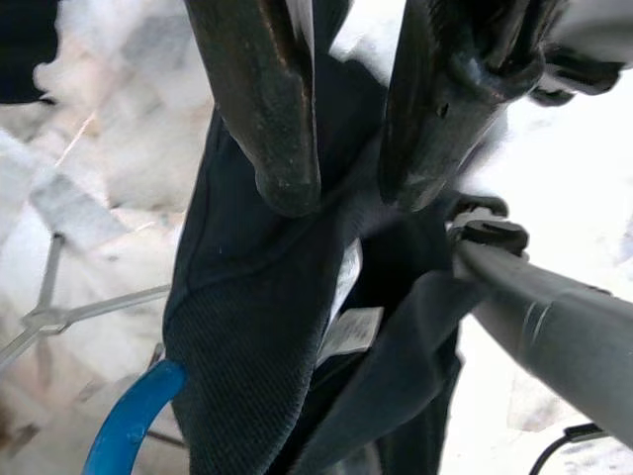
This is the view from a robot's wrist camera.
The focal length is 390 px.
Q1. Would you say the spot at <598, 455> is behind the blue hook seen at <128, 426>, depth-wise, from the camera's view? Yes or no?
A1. Yes.

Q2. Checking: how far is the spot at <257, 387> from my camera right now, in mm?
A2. Around 90 millimetres.

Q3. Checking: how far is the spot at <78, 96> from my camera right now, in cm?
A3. Around 83.7 centimetres.

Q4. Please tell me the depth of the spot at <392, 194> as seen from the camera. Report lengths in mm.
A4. Around 92 millimetres.

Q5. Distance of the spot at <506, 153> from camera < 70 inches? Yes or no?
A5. Yes.

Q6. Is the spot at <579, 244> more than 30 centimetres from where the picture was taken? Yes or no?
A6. Yes.

